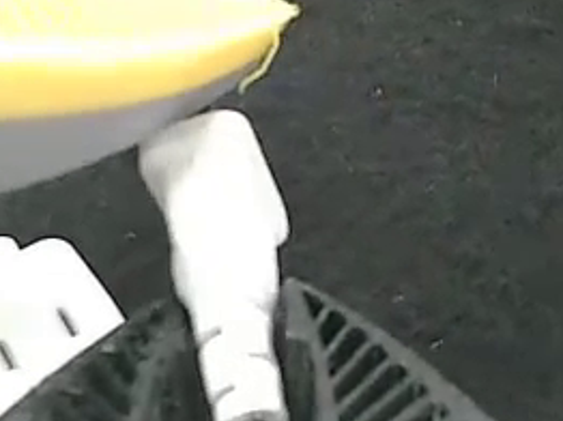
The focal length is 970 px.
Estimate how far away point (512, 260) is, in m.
0.220
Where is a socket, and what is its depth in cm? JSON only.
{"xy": [18, 321], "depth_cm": 17.8}
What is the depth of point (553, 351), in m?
0.213
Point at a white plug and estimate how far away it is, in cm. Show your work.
Pixel: (220, 248)
Edges: (176, 295), (277, 265)
Apparent span = sqrt((277 - 176)^2 + (295 - 265)^2) = 105 px
Actual span: about 1.4 cm
Depth = focal length * actual span / apparent span = 970 * 1.4 / 105 = 12.9 cm
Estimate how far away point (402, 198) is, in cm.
22.2
